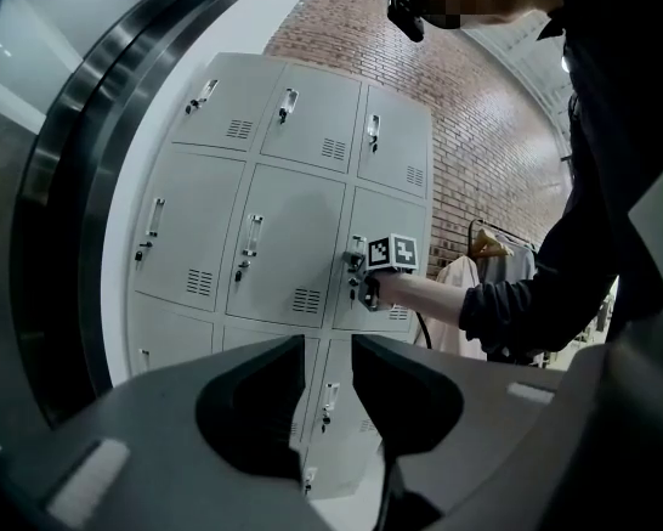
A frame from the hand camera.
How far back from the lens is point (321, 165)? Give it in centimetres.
About 48.0 cm.
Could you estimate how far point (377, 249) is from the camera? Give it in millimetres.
About 383 mm.
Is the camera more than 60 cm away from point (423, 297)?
Nope.
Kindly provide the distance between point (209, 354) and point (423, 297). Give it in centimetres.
About 55.8 cm.
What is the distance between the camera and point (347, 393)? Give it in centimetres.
About 53.0 cm.
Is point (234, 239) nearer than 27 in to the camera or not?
Yep.
